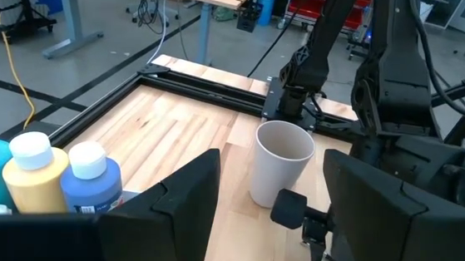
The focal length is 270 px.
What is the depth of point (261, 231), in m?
0.389
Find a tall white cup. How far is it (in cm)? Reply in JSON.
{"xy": [284, 148], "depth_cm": 41.0}
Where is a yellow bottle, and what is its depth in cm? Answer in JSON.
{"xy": [35, 167], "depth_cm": 23.2}
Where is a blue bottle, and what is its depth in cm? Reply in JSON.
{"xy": [91, 179], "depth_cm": 23.6}
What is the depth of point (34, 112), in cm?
166.0
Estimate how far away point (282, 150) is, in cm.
41.1
